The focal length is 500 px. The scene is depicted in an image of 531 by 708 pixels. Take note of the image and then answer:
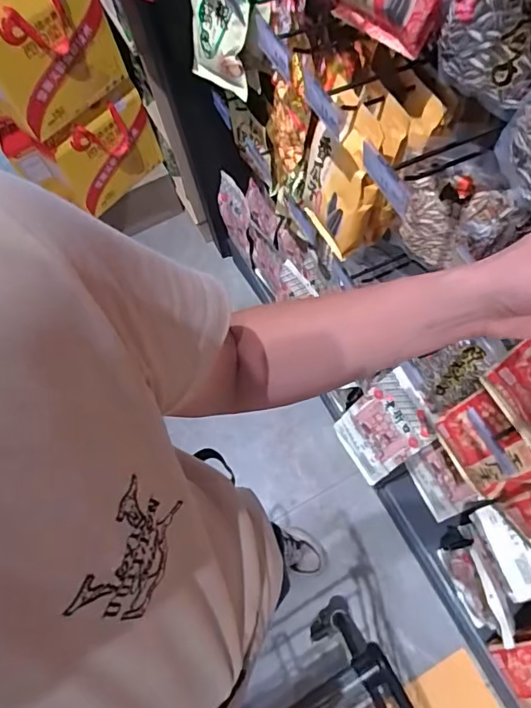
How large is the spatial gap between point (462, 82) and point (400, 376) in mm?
676

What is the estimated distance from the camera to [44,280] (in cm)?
17.5

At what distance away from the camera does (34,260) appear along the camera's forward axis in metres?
0.17

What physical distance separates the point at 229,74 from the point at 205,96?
6.92 inches

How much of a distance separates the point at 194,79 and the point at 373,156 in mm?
729

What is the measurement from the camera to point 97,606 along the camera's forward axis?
227 millimetres

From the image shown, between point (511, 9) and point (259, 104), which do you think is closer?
point (511, 9)

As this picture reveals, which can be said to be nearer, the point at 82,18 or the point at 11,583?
the point at 11,583

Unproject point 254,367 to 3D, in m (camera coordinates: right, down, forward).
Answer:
(-0.008, 0.010, 0.380)

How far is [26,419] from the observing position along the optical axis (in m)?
0.18

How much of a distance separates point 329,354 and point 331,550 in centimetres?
114.7

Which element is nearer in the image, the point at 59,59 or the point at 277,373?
the point at 277,373

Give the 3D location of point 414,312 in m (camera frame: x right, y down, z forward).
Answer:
(0.101, -0.028, 0.331)

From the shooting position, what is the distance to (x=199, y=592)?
32.9cm

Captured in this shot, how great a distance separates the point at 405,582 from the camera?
131.8 centimetres

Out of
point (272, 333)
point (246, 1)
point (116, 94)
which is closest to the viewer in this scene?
point (272, 333)

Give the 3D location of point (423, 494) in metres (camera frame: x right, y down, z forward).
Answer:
(0.401, 0.353, 1.249)

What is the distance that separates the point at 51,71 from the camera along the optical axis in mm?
1245

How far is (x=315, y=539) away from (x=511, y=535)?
21.11 inches

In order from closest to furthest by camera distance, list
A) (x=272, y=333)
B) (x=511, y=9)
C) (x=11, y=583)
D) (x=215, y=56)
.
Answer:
(x=11, y=583)
(x=272, y=333)
(x=511, y=9)
(x=215, y=56)

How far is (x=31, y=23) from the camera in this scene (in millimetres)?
1124

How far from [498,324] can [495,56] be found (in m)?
0.41

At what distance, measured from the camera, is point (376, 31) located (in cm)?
64.2
